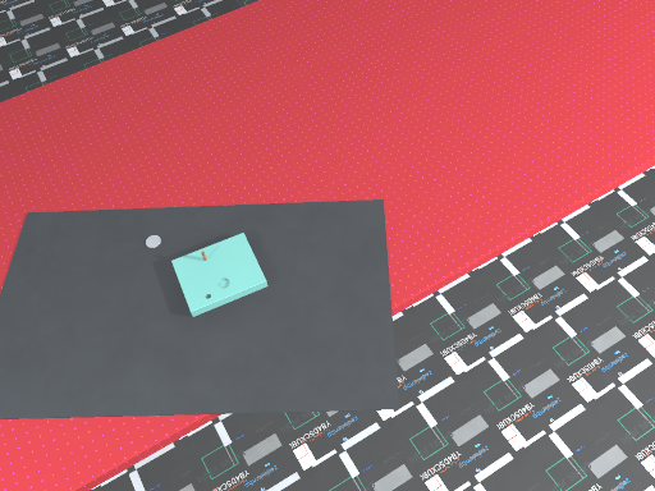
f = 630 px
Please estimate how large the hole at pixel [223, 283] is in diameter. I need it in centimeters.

~1.9 cm.

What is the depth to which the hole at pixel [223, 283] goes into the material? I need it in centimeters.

~0.3 cm.

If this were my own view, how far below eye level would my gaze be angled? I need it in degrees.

~56°.

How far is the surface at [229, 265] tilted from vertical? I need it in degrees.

~90°.

